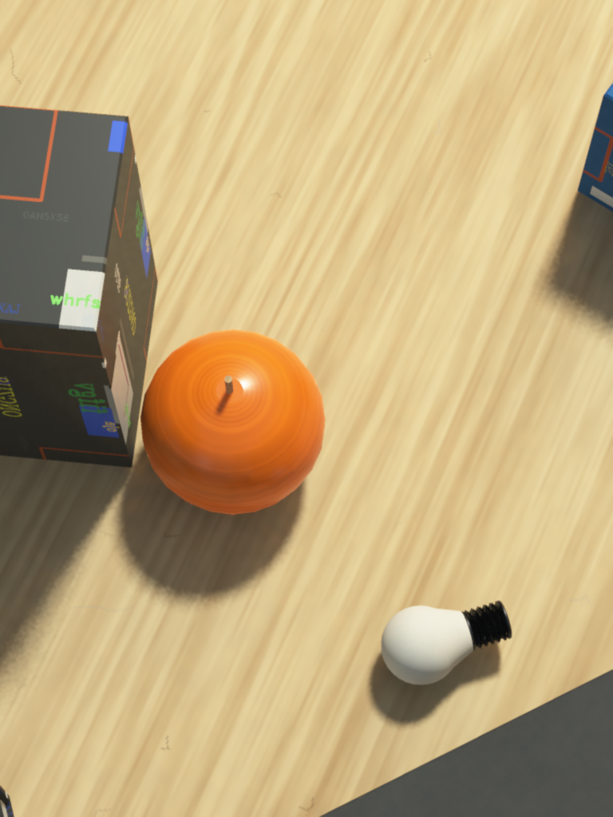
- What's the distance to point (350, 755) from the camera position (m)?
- 0.650 metres.
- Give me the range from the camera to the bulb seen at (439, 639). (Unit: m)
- 0.639 metres.
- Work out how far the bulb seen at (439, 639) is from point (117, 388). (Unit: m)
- 0.134 metres.
